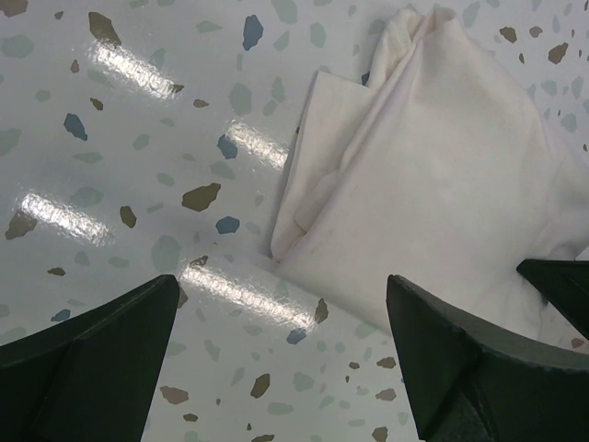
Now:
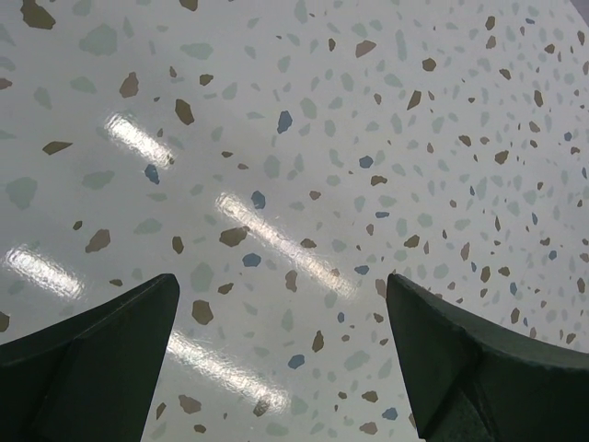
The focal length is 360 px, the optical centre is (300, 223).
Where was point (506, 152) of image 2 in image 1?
[565, 45]
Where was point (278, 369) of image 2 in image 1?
[275, 347]
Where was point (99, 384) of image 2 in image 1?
on the gripper
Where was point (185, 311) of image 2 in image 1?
hidden
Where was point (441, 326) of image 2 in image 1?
on the gripper
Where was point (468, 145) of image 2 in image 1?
[513, 40]
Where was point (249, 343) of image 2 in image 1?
[237, 322]
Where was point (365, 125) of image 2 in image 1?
[368, 26]
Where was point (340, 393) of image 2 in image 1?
[351, 364]
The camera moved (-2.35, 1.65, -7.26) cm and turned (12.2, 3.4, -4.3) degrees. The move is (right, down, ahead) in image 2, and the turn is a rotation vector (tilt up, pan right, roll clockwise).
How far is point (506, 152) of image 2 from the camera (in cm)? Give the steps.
In image 1: (565, 45)
Lens distortion: small
With the camera's turn undone = (565, 45) rotated by (-12.2, -3.4, 4.3) degrees = (525, 154)
Parallax in x = 525 − 506 = 19 px
Pixels from centre = 525 − 300 = 225 px
Depth = (focal length × move right − pixels from centre × move ahead) / parallax = (360 × (-2.35) − 225 × (-7.26)) / 19 = (-846 − (-1633.5)) / 19 = 787.5 / 19 = 41.4 cm
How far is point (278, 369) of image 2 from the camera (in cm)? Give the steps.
In image 1: (275, 347)
Lens distortion: small
With the camera's turn undone = (275, 347) rotated by (-12.2, -3.4, 4.3) degrees = (236, 439)
Parallax in y = 439 − 369 = 70 px
Pixels from centre = 439 − 223 = 216 px
Depth = (focal length × move down − pixels from centre × move ahead) / parallax = (360 × 1.65 − 216 × (-7.26)) / 70 = (594 − (-1568.16)) / 70 = 2162.16 / 70 = 30.9 cm
